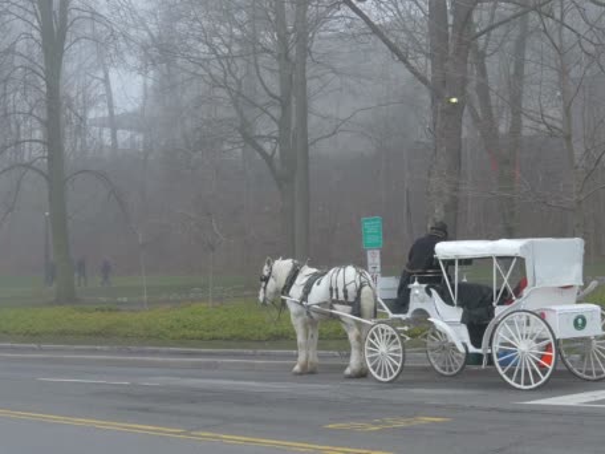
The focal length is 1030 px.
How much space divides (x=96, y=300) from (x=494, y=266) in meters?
29.8

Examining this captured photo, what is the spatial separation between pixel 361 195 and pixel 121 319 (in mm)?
37386

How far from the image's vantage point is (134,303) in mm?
38938

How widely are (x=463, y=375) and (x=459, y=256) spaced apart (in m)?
2.39

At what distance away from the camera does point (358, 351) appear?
1647 cm

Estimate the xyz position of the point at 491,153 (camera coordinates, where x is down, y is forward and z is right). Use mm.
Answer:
(-2030, 28615, 5211)

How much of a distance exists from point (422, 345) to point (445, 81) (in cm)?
714

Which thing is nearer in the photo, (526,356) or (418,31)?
(526,356)

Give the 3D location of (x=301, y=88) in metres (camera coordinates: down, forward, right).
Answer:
(-4.58, 34.16, -0.02)

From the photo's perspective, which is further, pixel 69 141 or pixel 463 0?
pixel 69 141

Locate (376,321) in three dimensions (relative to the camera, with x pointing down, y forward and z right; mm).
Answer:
(1457, 15918, 1131)

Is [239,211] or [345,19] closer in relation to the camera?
[345,19]

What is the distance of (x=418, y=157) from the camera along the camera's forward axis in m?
56.0

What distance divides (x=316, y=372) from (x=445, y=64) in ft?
28.8

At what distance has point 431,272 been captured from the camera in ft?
51.1

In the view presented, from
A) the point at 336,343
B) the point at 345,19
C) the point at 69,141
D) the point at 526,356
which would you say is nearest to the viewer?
the point at 526,356

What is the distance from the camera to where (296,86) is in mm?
34626

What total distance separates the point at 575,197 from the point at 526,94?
4694 millimetres

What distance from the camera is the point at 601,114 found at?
2664 cm

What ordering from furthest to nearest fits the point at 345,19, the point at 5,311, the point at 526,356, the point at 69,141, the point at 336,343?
1. the point at 69,141
2. the point at 5,311
3. the point at 345,19
4. the point at 336,343
5. the point at 526,356

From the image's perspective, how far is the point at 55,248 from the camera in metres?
38.3

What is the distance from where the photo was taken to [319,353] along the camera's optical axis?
20289mm

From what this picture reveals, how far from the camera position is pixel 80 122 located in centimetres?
3860
